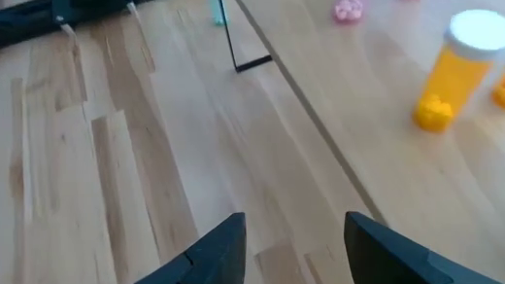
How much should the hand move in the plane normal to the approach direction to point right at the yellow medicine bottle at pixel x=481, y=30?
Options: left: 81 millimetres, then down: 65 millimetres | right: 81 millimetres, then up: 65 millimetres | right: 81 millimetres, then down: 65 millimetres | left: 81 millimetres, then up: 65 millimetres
right: 81 millimetres, then up: 65 millimetres
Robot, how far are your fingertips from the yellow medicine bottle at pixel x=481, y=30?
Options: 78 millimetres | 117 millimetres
117 millimetres
